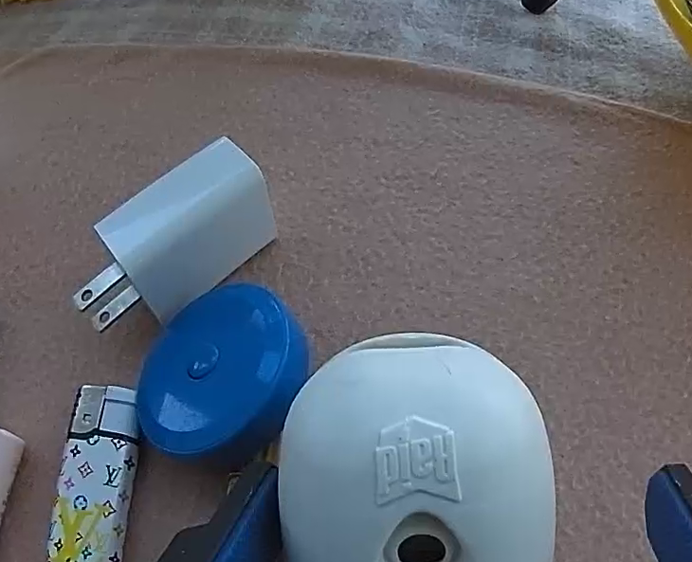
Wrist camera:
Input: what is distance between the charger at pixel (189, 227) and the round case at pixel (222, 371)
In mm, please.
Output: 40
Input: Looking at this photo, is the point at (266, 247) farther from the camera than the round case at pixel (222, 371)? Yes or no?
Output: yes
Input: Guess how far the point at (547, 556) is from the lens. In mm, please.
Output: 93
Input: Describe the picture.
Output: A white plug-in charger, a round blue object, a patterned lighter and a white Raid device sit close together on a pinkish-brown fabric surface, with dark blue gripper fingers at the bottom edge.
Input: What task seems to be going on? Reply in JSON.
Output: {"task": "gripper reaching toward the white Raid device, perhaps to pick it up"}
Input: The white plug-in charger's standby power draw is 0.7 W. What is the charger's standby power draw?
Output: The charger's standby power draw is 0.7 W.
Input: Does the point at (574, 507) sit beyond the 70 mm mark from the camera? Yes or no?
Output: yes
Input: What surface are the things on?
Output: They are on a pinkish-brown, fuzzy fabric surface.
